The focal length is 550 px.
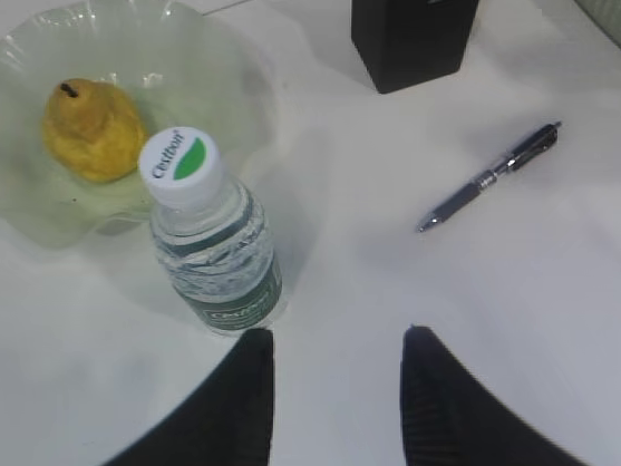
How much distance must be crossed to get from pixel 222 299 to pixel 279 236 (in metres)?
0.117

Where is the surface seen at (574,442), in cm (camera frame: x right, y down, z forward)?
(15.9, 12.6, 33.1)

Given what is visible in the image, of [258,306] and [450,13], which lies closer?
[258,306]

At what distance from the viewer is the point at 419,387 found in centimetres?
10.0

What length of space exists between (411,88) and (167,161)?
0.289 meters

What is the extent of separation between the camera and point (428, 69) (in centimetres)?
44.5

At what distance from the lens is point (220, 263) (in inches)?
10.45

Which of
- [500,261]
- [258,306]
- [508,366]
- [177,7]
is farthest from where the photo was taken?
[177,7]

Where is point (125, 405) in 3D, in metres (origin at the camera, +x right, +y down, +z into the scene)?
(-0.117, 0.109, 0.356)

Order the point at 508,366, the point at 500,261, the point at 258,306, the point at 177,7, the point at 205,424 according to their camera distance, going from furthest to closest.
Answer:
the point at 177,7 → the point at 500,261 → the point at 508,366 → the point at 258,306 → the point at 205,424

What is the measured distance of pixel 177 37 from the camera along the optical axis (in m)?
0.442

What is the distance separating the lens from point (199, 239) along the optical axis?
0.250 m

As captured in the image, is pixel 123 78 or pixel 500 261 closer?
pixel 500 261

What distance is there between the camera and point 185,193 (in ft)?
0.728

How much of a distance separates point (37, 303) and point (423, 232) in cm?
27.5

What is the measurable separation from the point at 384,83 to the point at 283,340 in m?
0.222

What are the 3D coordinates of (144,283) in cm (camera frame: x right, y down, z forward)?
(-11.7, 3.6, 39.2)

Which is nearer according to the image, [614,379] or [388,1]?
[614,379]

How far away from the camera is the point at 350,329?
369mm

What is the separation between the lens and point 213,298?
0.953 ft

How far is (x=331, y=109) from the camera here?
1.481 ft

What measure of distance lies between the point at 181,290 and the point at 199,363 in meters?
0.089

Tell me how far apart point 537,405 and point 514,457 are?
304 mm
